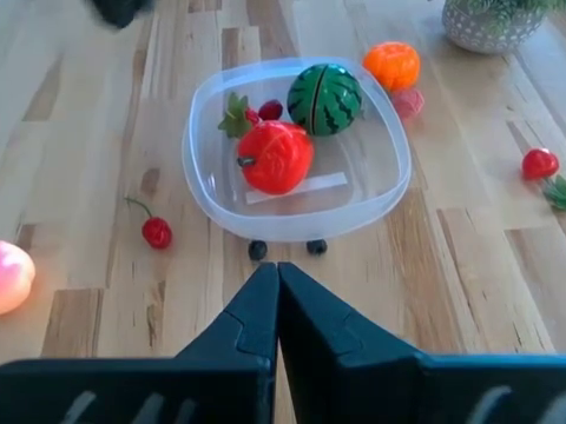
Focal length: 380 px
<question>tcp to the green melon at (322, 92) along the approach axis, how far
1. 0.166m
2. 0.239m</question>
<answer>2</answer>
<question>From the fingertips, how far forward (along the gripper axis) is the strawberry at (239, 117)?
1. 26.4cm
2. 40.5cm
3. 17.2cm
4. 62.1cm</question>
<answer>1</answer>
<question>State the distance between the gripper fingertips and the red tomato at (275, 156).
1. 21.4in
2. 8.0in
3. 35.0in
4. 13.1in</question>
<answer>2</answer>
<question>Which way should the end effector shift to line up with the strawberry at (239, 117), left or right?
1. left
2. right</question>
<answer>1</answer>
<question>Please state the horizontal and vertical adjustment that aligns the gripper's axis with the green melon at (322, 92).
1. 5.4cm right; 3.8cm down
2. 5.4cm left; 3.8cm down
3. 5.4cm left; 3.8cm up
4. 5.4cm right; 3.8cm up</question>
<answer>4</answer>
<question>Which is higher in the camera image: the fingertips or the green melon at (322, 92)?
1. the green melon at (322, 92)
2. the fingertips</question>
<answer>1</answer>
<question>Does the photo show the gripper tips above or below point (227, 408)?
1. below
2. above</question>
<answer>2</answer>
